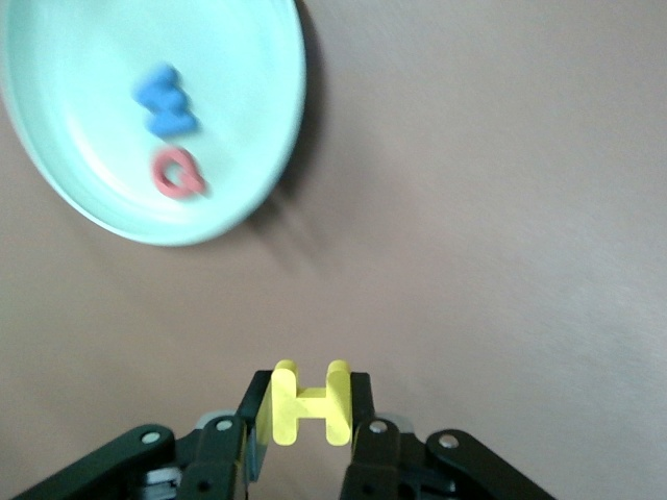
Q1. How far is the red letter located at column 177, row 173 from me, looking through this camera?
a) 63.1 cm
b) 40.4 cm
c) 25.9 cm
d) 98.4 cm
A1. c)

Q2. Estimate the camera's range to the blue letter located at column 166, row 101.
a) 24.1 cm
b) 16.3 cm
c) 11.1 cm
A2. a)

Q3. Give the depth of the surface at column 547, row 393 relative to the camera.
a) 24.6 cm
b) 47.6 cm
A3. a)

Q4. Camera distance of the surface at column 584, row 139?
a) 20.6 cm
b) 38.9 cm
A4. a)

Q5. Farther one, the surface at column 226, row 454 or the surface at column 104, row 414?
a) the surface at column 104, row 414
b) the surface at column 226, row 454
A5. a)

Q6. Estimate how far from the lens the surface at column 364, row 205 is.
a) 42.1 cm
b) 14.0 cm
c) 24.3 cm
d) 73.0 cm
A6. c)

Q7. Between the surface at column 104, row 414 and the blue letter located at column 166, row 101, what's the distance?
a) 27.3 cm
b) 15.4 cm
A7. a)

